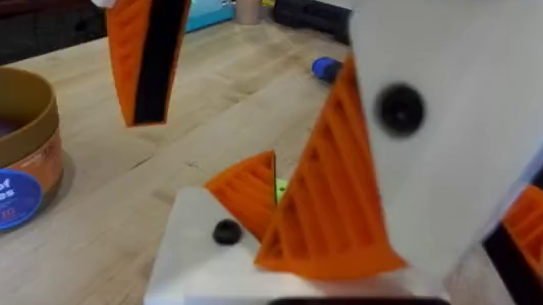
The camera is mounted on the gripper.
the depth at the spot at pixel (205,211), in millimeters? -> Approximately 96 mm.
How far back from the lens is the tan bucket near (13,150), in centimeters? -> I'd say 28.5 cm.
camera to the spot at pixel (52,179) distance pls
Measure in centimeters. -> About 34.1 cm from the camera.
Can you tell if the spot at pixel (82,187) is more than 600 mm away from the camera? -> Nope
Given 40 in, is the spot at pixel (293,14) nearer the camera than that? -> Yep
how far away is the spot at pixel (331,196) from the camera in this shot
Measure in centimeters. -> 7.8 cm.
